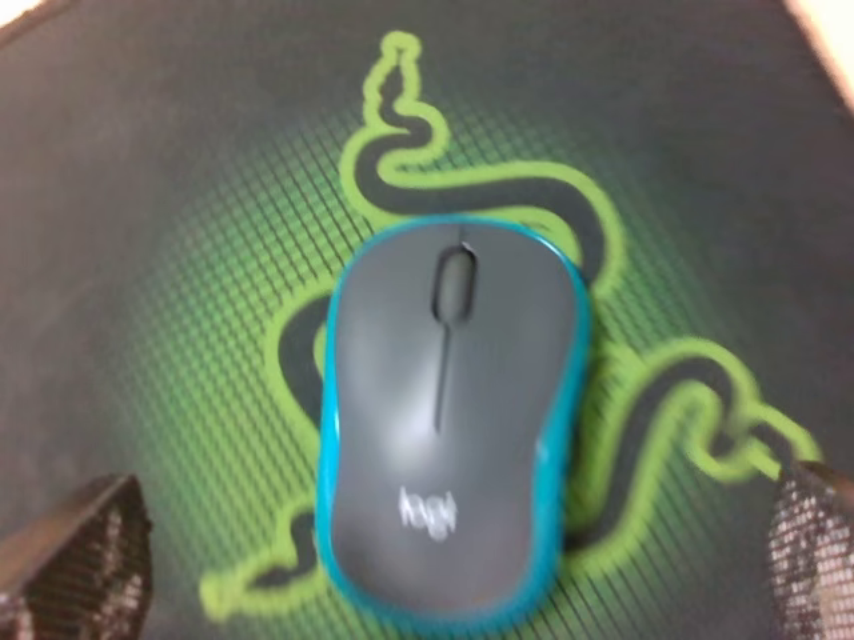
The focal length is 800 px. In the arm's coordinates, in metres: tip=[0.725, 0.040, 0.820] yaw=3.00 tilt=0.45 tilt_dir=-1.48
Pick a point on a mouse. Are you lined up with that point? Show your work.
Mouse: at (455, 360)
Spot straight below the gripper: (470, 486)
Error right in the image ~ -0.003 m
Error up in the image ~ 0.025 m
Image right, in the arm's axes = (cos(yaw), sin(yaw)) = (cos(3.00), sin(3.00)) = (-0.990, 0.141)
Image up, in the arm's axes = (-sin(yaw), cos(yaw)) = (-0.141, -0.990)
Move = error right * image right + error up * image up = -0.003 * (-0.990, 0.141) + 0.025 * (-0.141, -0.990) = (-0.001, -0.025) m
Goal = tip + move = (0.725, 0.040) + (-0.001, -0.025) = (0.724, 0.015) m
Distance to move = sqrt((-0.001)**2 + (-0.025)**2) = 0.025 m
Lined up (within 0.02 m)? 0.025 >= 0.02, so no
